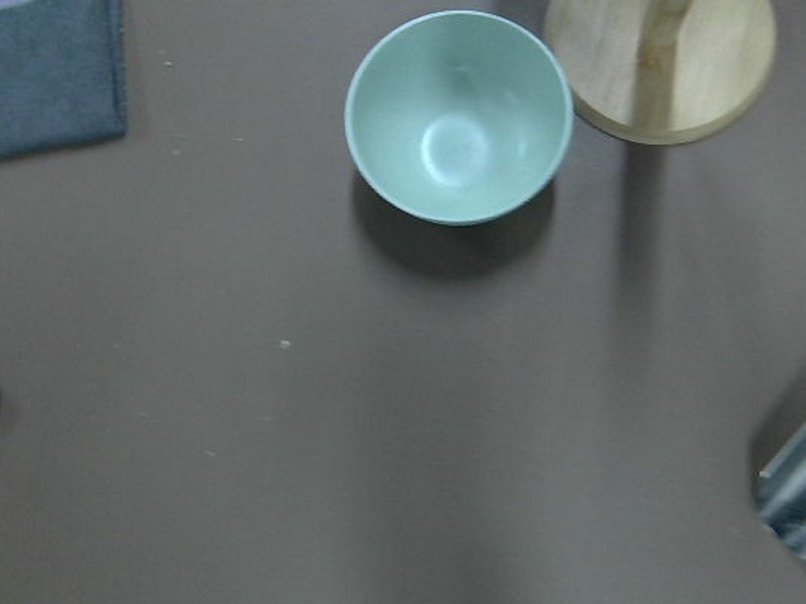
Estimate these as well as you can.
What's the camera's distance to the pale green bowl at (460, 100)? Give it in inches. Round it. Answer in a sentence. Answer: Seen from the camera, the pale green bowl at (460, 100) lies at a depth of 18 inches.
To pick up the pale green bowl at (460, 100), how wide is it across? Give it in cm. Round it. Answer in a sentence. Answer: The true width of the pale green bowl at (460, 100) is 13 centimeters.
